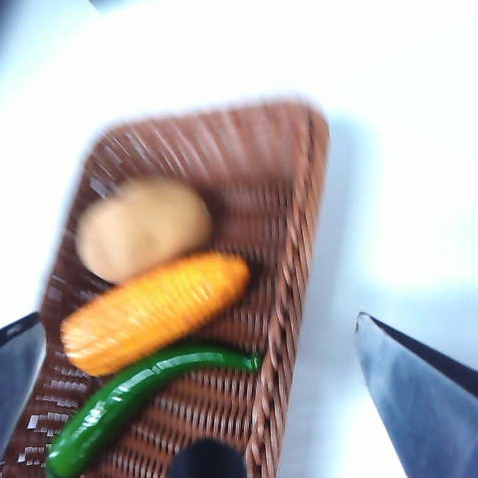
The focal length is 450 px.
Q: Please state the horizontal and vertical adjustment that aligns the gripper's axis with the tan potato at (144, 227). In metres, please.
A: The gripper should go 0.036 metres left and 0.025 metres down.
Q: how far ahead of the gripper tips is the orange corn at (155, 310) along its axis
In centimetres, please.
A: About 13.1 centimetres, forward only.
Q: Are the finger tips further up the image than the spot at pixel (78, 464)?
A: Yes.
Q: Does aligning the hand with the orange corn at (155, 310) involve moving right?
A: No.
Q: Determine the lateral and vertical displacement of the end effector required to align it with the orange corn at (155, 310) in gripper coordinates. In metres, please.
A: Go 0.028 metres left and 0.072 metres down.
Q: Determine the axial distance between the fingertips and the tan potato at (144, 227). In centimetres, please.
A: The tan potato at (144, 227): 15.5 centimetres.
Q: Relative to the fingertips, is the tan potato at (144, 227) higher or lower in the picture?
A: In the picture, the tan potato at (144, 227) appears higher than the fingertips.
